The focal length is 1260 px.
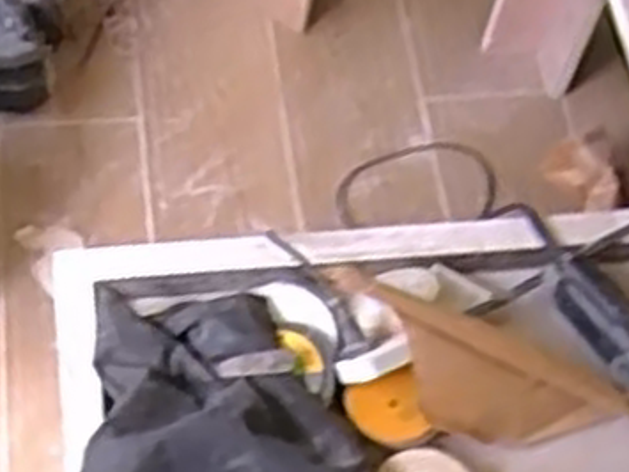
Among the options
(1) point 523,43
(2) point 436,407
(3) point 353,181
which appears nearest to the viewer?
(2) point 436,407

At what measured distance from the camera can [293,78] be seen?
193.1cm

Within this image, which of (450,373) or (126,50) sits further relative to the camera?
(126,50)

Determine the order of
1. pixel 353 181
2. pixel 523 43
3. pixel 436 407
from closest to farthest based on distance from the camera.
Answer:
pixel 436 407
pixel 353 181
pixel 523 43

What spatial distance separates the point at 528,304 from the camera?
1.26 metres

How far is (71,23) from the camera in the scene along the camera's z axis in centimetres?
186.8

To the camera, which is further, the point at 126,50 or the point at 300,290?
the point at 126,50

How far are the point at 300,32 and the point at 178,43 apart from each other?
0.615 ft

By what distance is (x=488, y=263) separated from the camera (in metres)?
1.28

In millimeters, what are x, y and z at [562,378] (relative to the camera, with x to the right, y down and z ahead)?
(231, 135, 1221)

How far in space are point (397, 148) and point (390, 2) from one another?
241 mm

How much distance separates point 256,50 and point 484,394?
0.91 meters

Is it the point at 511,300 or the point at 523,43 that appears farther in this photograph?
the point at 523,43

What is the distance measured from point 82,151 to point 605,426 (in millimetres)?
873

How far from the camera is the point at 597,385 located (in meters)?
1.25

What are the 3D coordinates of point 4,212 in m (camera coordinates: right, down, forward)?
(-0.431, -0.034, 1.730)

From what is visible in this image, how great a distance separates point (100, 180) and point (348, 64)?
42.5cm

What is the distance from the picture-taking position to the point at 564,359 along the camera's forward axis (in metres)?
1.25

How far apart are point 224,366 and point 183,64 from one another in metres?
0.87

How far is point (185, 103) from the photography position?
1.83m

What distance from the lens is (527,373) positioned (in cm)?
117.9

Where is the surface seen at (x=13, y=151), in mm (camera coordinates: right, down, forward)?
(-430, -121, 1779)

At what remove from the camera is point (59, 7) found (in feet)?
6.07
